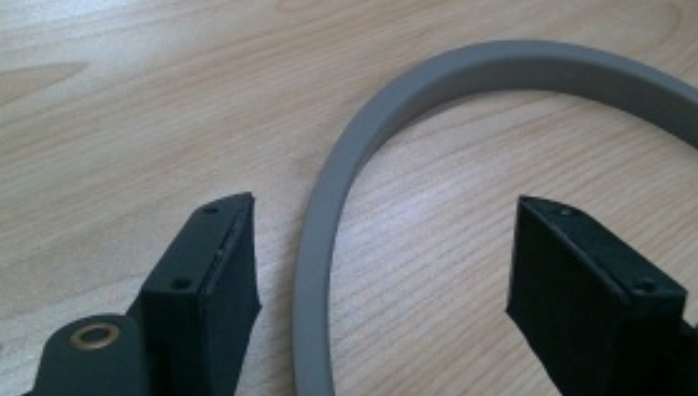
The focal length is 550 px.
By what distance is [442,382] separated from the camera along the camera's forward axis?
0.422 feet

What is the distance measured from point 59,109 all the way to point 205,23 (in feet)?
0.17

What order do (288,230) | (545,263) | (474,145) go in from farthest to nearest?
1. (474,145)
2. (288,230)
3. (545,263)

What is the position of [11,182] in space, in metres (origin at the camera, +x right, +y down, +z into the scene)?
(-0.077, -0.003, 0.123)

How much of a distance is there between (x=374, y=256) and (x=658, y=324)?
7.8cm

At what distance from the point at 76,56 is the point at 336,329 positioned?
0.10m

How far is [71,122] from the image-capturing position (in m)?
0.14

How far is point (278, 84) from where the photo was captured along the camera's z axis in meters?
0.16

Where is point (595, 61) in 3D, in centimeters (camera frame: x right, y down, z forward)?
(8.4, -4.6, 18.9)

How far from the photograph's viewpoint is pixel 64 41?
14.6 centimetres

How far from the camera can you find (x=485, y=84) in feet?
0.60

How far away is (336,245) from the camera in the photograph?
0.14 meters

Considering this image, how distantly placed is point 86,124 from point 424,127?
9.5 cm

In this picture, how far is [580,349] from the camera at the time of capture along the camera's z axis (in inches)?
3.14

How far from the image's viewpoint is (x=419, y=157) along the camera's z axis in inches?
6.39

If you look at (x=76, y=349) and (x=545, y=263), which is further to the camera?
(x=545, y=263)

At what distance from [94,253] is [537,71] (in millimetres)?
148

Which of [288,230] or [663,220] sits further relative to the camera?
[663,220]

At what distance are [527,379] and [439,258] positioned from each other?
0.121ft

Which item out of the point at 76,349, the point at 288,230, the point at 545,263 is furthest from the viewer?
the point at 288,230

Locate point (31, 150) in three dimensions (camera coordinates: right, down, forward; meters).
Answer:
(-0.076, -0.011, 0.128)

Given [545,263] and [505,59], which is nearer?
[545,263]

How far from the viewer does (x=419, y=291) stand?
140 millimetres
